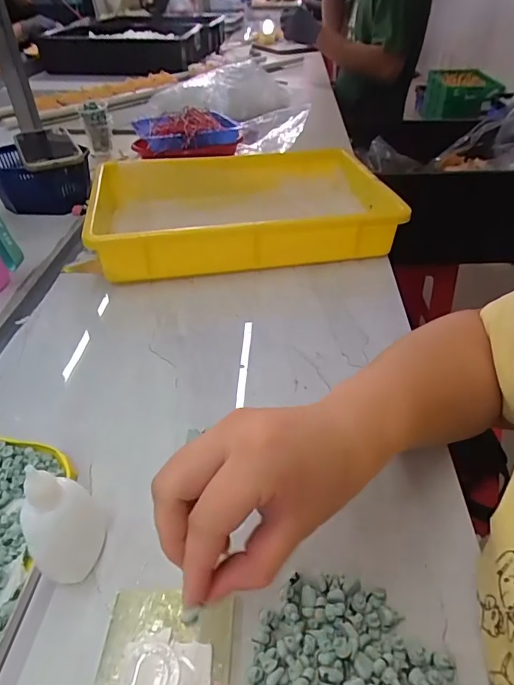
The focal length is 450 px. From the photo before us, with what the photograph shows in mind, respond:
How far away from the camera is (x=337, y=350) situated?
0.436 meters

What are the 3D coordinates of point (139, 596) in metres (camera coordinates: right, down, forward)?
(-0.068, 0.148, 0.264)

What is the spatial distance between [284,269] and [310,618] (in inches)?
15.00

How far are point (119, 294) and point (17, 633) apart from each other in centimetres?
33.9

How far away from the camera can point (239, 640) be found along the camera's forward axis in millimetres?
251

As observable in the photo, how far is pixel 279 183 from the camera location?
0.670 meters

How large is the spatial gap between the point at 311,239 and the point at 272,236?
0.166 feet

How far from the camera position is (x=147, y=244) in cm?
47.5

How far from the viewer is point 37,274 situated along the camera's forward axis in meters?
0.546

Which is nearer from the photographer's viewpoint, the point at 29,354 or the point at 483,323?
the point at 483,323

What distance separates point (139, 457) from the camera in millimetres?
340

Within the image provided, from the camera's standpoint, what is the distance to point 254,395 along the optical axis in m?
0.392

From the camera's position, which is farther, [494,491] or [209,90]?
[209,90]

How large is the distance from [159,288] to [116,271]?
0.049m

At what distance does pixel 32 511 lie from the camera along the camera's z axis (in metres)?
0.241

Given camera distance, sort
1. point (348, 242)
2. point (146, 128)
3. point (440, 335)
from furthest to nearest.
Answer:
1. point (146, 128)
2. point (348, 242)
3. point (440, 335)

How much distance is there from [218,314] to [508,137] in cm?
118.6

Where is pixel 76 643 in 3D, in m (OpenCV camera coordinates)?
(-0.100, 0.167, 0.250)

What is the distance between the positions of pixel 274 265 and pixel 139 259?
156mm

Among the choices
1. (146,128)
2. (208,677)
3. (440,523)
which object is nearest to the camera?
(208,677)

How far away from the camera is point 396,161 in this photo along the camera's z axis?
48.25 inches

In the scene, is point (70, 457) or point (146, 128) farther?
point (146, 128)

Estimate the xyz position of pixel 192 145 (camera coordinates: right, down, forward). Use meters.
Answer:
(-0.104, -0.318, 0.729)
